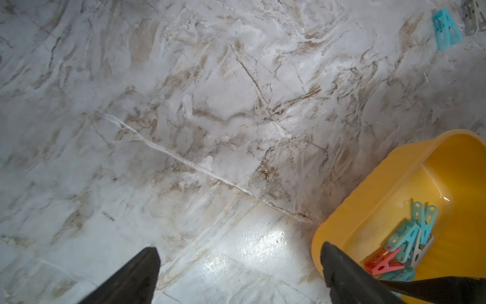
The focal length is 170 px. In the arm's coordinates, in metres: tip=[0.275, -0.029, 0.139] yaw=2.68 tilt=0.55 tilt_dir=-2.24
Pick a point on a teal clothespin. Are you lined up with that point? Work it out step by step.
Teal clothespin: pixel (424, 215)
Spot straight below the gripper: (228, 205)
Offset right in the image ≈ 0.293 m
Offset up in the image ≈ -0.022 m
Image right, in the arm's axes = (cos(yaw), sin(yaw)) = (cos(2.68), sin(2.68)) = (-0.895, 0.445)
Image up, in the arm's axes = (-sin(yaw), cos(yaw)) = (-0.445, -0.895)
Move = offset right * image right + offset up * image up = 0.293 * (-0.895, 0.445) + (-0.022) * (-0.445, -0.895) = (-0.252, 0.150) m
New position = tip + move = (0.275, -0.029) + (-0.252, 0.150) = (0.023, 0.121) m
Distance to move = sqrt((-0.252)^2 + 0.150^2) = 0.293 m
Lined up (within 0.02 m)? 0.293 >= 0.02, so no
